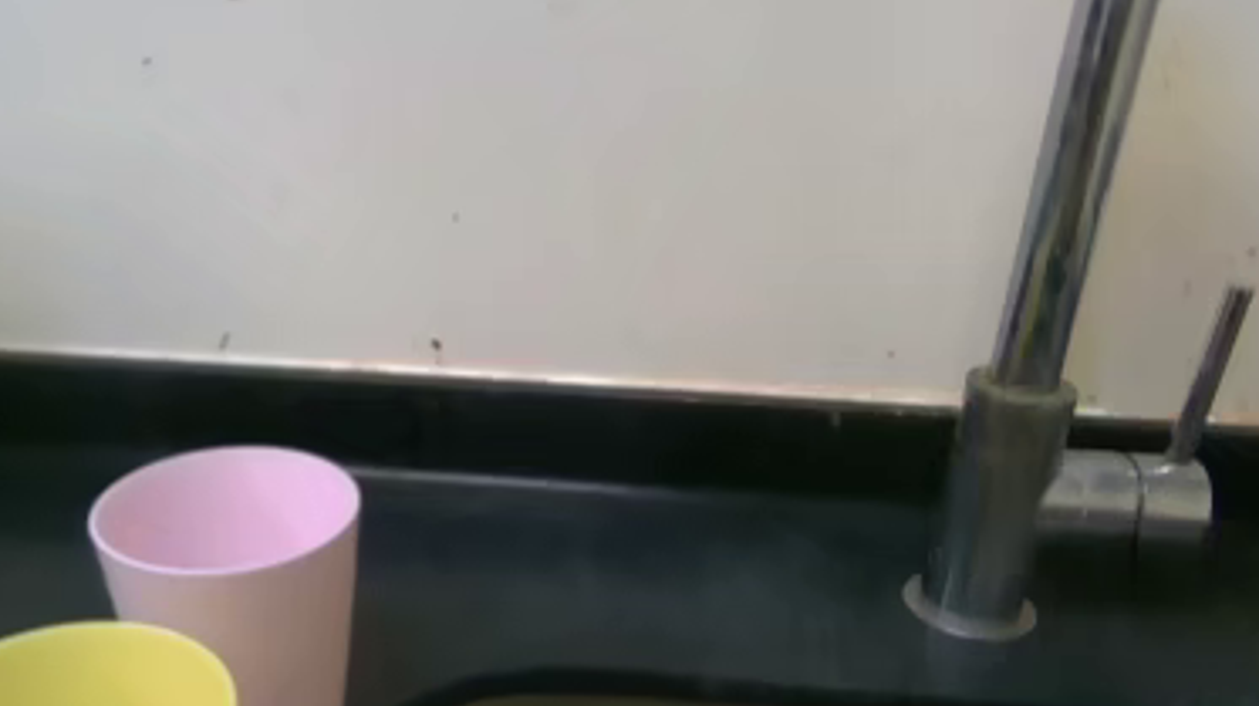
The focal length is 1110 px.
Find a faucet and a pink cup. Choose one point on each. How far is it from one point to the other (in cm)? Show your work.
Faucet: pixel (1031, 484), depth: about 37.9 cm
Pink cup: pixel (227, 525), depth: about 34.0 cm
Offset in the image plane: about 26.5 cm
Depth offset = 37.9 - 34.0 = 3.9 cm
Distance = sqrt(offset in the image plane^2 + depth offset^2) = sqrt(26.5^2 + 3.9^2) = 26.8 cm
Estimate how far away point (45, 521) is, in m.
0.458
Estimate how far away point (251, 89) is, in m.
0.453
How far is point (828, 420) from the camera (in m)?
0.478
